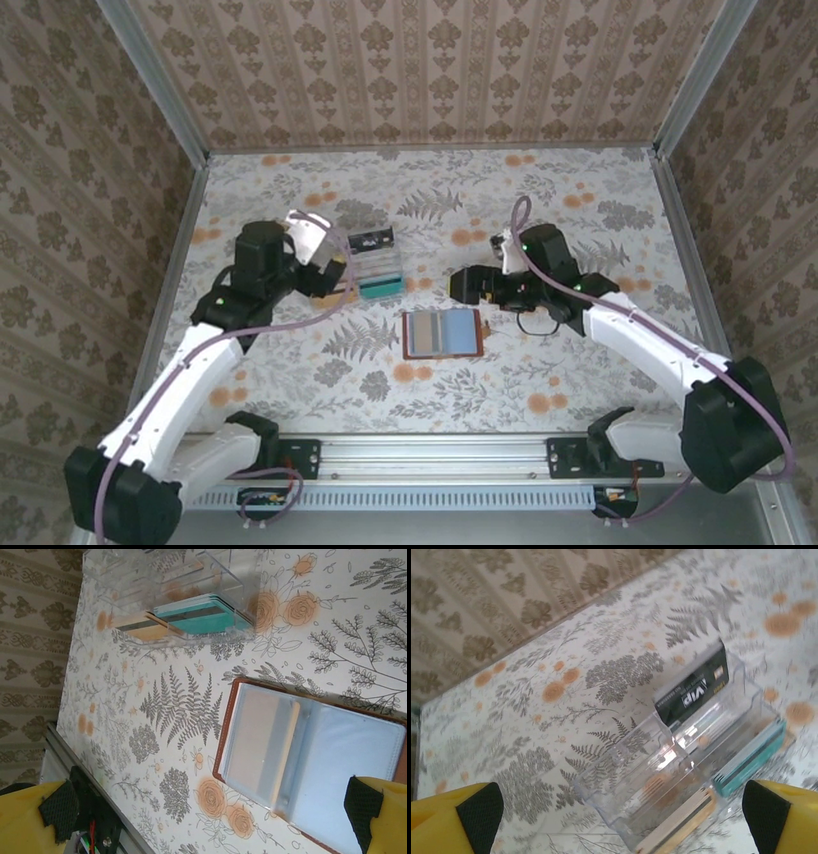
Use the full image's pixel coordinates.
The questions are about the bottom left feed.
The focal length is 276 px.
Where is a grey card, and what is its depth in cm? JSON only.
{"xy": [256, 740], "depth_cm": 23.9}
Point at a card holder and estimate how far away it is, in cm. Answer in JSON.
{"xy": [319, 780], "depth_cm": 20.0}
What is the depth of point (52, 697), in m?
0.686
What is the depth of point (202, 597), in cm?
23.7
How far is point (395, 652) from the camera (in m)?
0.181
